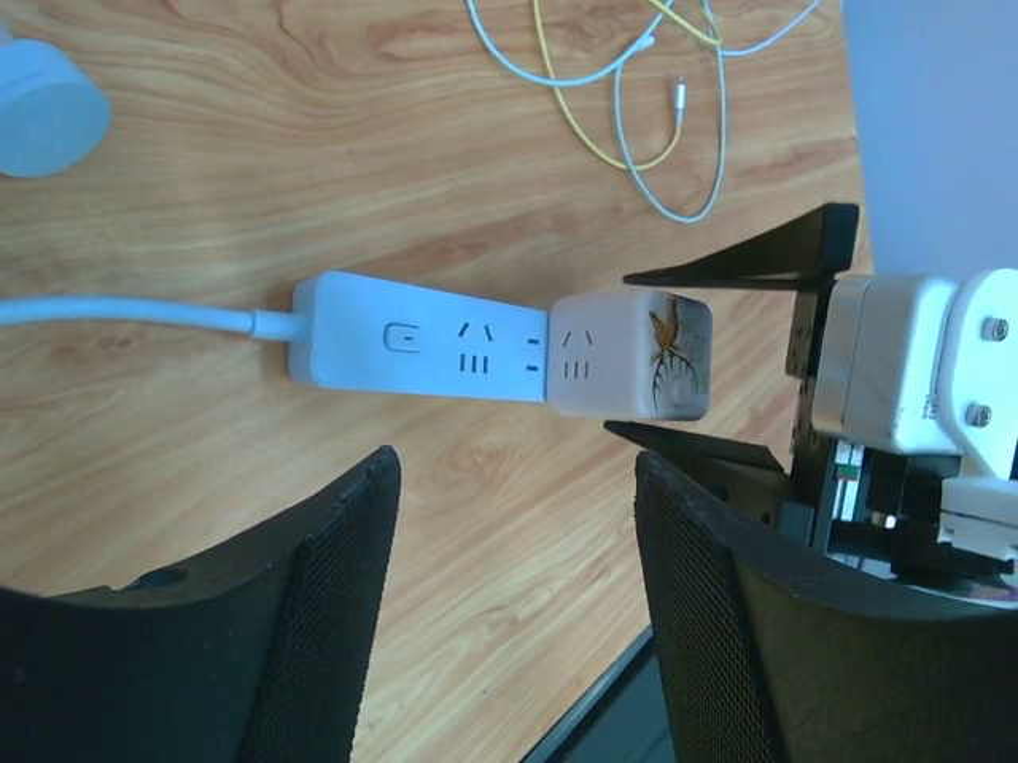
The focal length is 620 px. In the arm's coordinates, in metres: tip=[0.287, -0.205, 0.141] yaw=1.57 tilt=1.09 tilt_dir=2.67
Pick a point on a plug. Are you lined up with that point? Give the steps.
Plug: pixel (630, 348)
Where the gripper would land if lowered vertically: (303, 447)
Offset right in the picture ≈ 0.107 m
Offset up in the picture ≈ 0.041 m
Picture right, in the arm's axes = (cos(yaw), sin(yaw)) = (cos(1.57), sin(1.57)) = (0.001, 1.000)
Picture up, in the arm's axes = (-sin(yaw), cos(yaw)) = (-1.000, 0.001)
Move = offset right × picture right + offset up × picture up = 0.107 × (0.001, 1.000) + 0.041 × (-1.000, 0.001) = (-0.041, 0.107) m
Goal = tip + move = (0.287, -0.205) + (-0.041, 0.107) = (0.246, -0.098) m
Length of the move = √((-0.041)² + 0.107²) = 0.115 m
Lined up (within 0.02 m)? 0.115 ≥ 0.02, so no
